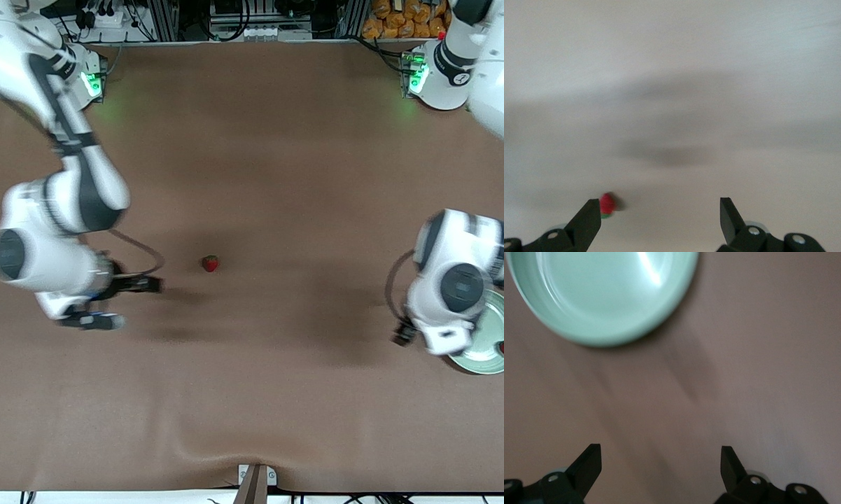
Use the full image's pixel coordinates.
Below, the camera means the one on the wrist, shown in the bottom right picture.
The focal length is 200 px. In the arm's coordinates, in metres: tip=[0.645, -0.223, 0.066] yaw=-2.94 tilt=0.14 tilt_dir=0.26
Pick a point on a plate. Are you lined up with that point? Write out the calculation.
Plate: at (604, 298)
Where the gripper would land: (673, 429)
Error right in the image: about -0.071 m
Error up in the image: about 0.145 m
Image right, in the arm's axes = (cos(yaw), sin(yaw)) = (cos(-2.94), sin(-2.94)) = (-0.980, -0.200)
Image up, in the arm's axes = (-sin(yaw), cos(yaw)) = (0.200, -0.980)
Move = error right * image right + error up * image up = -0.071 * (-0.980, -0.200) + 0.145 * (0.200, -0.980) = (0.099, -0.128) m
Target = tip + move = (0.645, -0.223) + (0.099, -0.128) = (0.744, -0.351) m
Length of the move = sqrt(0.099^2 + (-0.128)^2) = 0.162 m
Lined up (within 0.02 m)? 0.162 >= 0.02, so no
